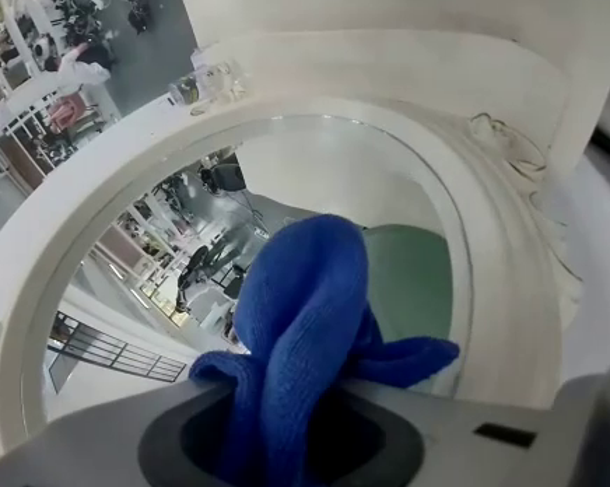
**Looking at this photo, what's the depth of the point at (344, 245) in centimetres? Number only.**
10.5

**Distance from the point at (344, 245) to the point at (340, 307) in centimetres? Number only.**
3.2

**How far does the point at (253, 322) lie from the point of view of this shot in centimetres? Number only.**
9.3

